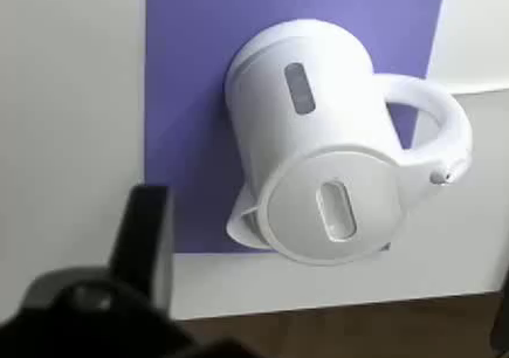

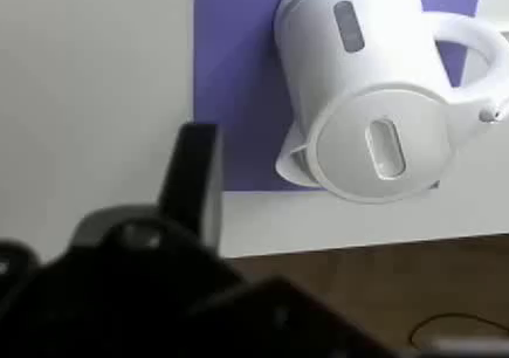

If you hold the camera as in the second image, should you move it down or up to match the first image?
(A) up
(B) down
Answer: (A)
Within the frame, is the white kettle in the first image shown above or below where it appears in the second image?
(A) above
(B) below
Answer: (B)
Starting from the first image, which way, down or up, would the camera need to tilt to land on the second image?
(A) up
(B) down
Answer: (B)
